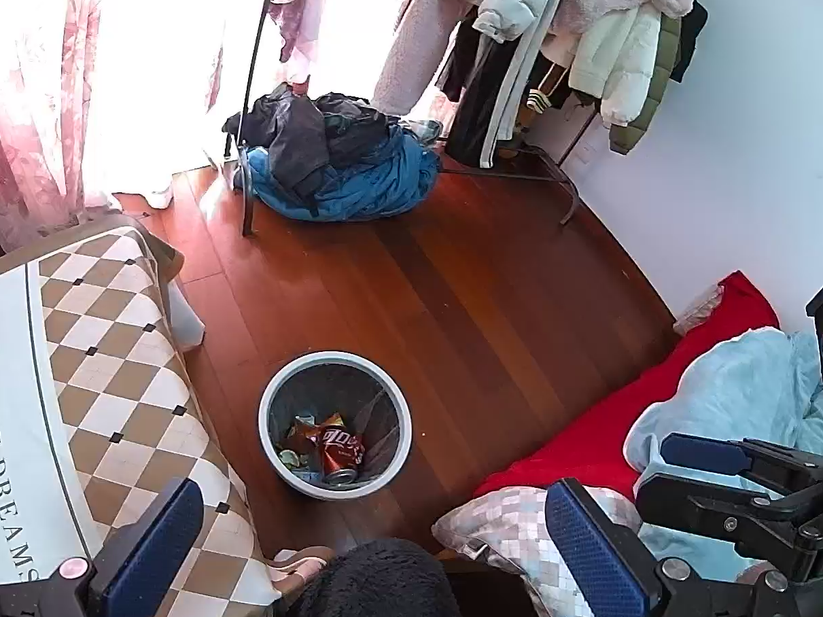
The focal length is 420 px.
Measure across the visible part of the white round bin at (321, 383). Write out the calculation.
Actual span ≈ 24.8 cm
Opposite edges: (300, 357), (368, 493)
Apparent span = √((368 - 300)² + (493 - 357)²) = 152 px
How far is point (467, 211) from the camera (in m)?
1.470
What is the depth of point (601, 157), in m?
1.492
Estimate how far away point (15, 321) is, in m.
0.409
